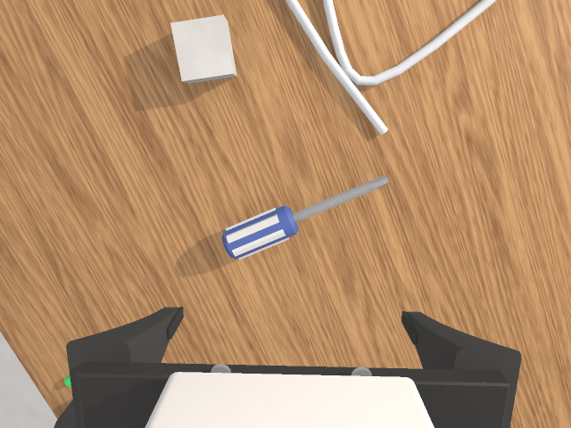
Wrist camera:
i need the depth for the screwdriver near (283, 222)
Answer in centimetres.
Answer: 29.6 cm.
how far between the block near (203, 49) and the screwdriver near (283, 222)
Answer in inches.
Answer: 5.1 in.
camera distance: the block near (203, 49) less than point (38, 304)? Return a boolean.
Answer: True
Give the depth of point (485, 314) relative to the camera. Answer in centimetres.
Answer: 34.1 cm.
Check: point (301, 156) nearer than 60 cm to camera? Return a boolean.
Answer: True
